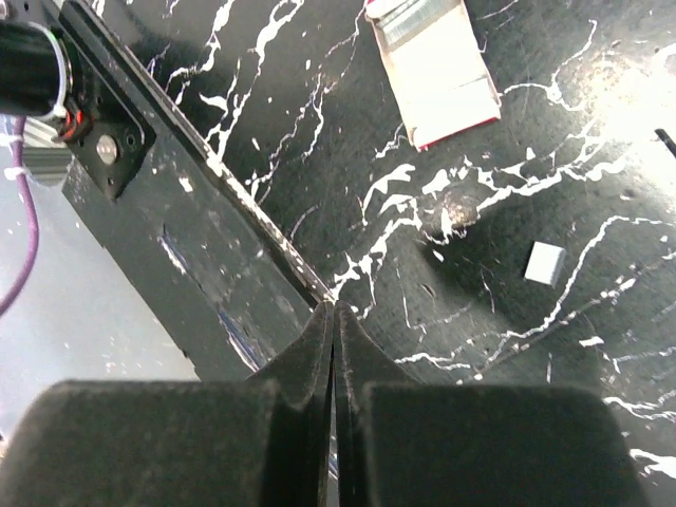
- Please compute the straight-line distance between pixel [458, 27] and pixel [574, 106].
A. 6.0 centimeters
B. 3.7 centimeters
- A. 6.0 centimeters
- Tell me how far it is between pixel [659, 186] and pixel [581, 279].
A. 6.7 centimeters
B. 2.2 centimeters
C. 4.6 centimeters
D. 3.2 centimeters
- C. 4.6 centimeters
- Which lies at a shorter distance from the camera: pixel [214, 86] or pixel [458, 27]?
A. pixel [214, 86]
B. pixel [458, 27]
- B. pixel [458, 27]
